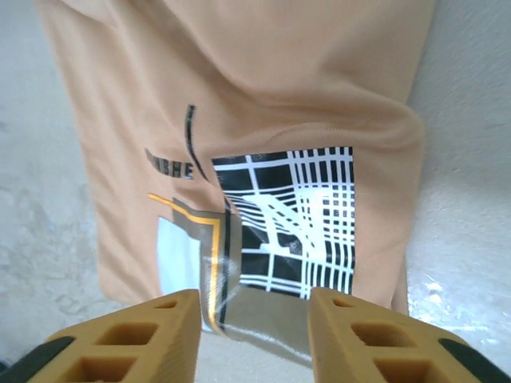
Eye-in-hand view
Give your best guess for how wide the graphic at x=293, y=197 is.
That'd be about 53 millimetres.
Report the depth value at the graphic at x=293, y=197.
133 millimetres from the camera.
